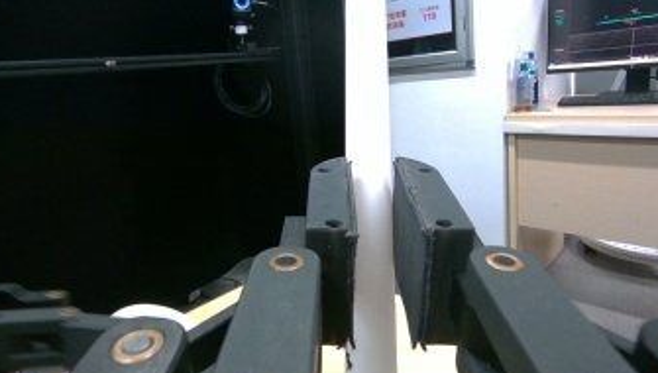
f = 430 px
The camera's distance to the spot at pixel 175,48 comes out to 1.51 metres.
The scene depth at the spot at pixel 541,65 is 1.69 metres.
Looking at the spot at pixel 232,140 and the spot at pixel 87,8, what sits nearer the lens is the spot at pixel 87,8.
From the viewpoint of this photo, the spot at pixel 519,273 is 0.07 metres away.
